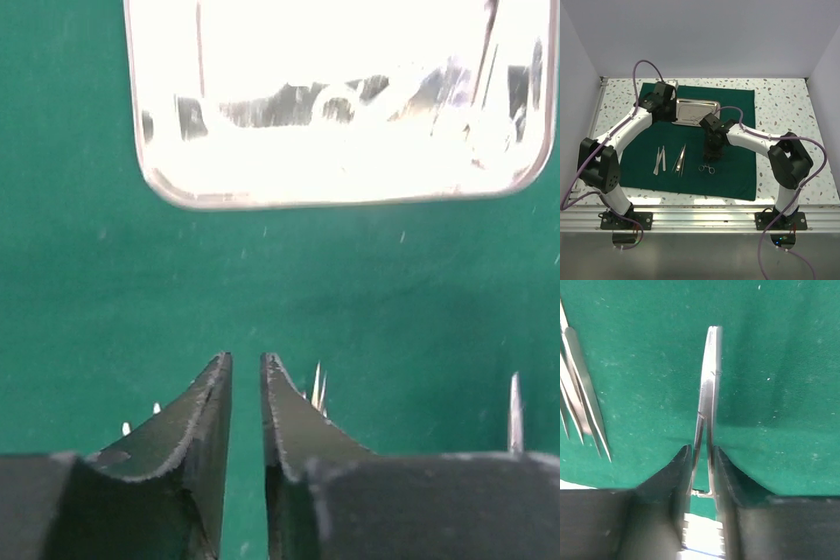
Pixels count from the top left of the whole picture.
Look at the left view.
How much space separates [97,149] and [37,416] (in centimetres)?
16.0

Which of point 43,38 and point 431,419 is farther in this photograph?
point 431,419

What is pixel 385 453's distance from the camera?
29.9 cm

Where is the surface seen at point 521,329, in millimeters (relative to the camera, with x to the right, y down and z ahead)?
(159, 33, 301)

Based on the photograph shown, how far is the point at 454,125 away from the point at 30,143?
24.5cm

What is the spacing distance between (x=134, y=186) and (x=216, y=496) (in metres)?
0.197

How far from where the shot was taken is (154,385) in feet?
0.895

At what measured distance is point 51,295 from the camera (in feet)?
0.841

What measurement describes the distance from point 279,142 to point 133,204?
0.091 metres

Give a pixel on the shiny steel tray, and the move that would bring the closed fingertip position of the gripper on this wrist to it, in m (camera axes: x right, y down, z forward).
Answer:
[340, 104], offset (0.046, -0.128, 0.118)

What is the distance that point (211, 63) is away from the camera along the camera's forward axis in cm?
25.2

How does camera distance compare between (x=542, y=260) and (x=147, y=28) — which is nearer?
(x=147, y=28)

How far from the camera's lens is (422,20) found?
0.873ft

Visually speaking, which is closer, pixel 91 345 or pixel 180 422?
pixel 180 422

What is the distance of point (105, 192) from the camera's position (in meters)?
0.253

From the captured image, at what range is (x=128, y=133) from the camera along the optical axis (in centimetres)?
25.1

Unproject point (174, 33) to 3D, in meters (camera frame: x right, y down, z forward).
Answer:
(-0.058, -0.135, 0.247)

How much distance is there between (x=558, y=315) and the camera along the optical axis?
0.996ft
